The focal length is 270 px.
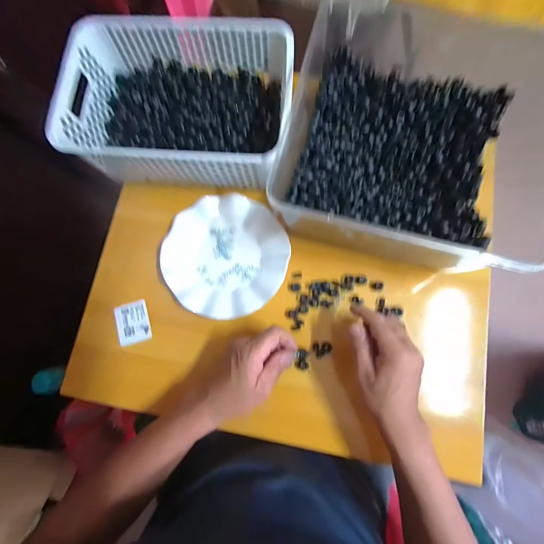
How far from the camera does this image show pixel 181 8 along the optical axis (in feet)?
2.652

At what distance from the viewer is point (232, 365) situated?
1.045 ft

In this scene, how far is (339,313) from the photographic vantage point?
40.6 cm

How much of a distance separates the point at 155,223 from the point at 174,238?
6.8cm

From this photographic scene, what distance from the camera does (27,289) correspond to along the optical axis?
63.3cm

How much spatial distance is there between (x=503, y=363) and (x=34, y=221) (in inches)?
54.42

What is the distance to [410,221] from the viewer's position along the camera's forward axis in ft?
1.279

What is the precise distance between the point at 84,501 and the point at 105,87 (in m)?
0.562

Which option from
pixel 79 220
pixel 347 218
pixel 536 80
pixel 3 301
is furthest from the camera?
pixel 536 80

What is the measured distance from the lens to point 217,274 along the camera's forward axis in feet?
1.399

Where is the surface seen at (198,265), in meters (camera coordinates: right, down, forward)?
(-0.114, -0.011, 0.422)

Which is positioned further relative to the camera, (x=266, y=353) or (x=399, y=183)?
(x=399, y=183)

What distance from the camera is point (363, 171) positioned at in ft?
1.346

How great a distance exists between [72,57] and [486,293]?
676mm

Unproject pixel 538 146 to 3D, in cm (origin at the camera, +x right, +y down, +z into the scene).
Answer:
(97.4, -45.8, 99.5)

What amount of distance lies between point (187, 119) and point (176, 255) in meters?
0.208

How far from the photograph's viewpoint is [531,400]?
31.48 inches

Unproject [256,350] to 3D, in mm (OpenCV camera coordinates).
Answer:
(-18, 92, 320)

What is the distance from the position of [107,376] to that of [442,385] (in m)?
0.516

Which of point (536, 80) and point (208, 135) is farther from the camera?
point (536, 80)

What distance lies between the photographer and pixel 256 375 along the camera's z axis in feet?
1.042

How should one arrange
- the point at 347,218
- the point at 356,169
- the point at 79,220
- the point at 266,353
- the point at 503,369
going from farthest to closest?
the point at 503,369, the point at 79,220, the point at 356,169, the point at 347,218, the point at 266,353

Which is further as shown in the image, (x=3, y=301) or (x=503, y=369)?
(x=503, y=369)
